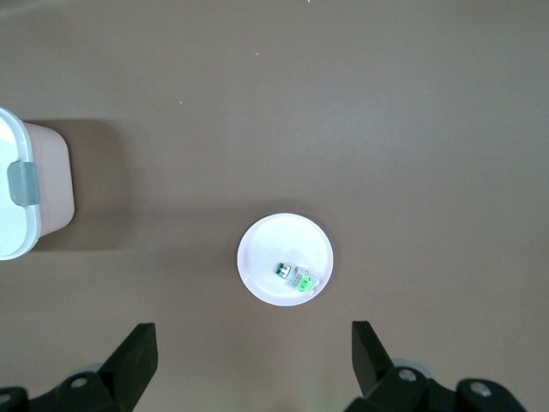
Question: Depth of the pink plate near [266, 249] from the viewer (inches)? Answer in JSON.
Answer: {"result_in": 25.5}

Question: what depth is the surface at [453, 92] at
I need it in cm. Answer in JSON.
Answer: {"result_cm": 60.0}

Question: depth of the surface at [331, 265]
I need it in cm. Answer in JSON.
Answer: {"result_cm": 64.2}

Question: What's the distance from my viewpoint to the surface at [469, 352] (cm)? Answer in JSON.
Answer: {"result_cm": 67.3}

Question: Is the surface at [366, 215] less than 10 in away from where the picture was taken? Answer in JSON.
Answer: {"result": false}

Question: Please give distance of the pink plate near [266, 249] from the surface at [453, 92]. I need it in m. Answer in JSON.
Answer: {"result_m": 0.452}

